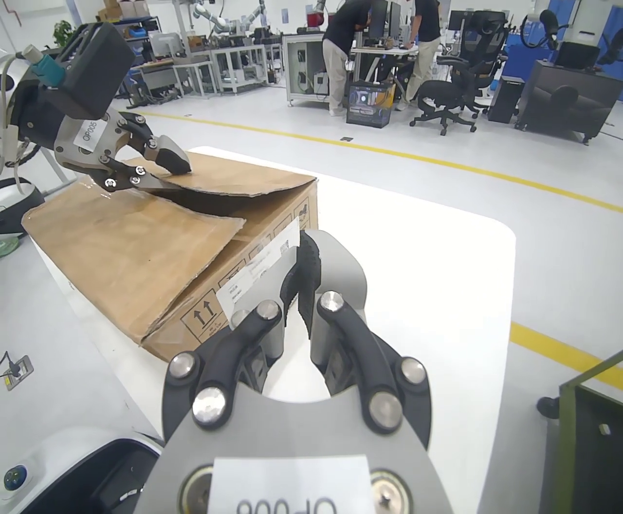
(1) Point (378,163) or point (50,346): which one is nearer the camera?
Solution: point (50,346)
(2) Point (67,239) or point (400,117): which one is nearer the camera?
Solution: point (67,239)
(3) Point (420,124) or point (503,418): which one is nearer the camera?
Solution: point (503,418)
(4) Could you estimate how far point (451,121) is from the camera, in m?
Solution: 2.73
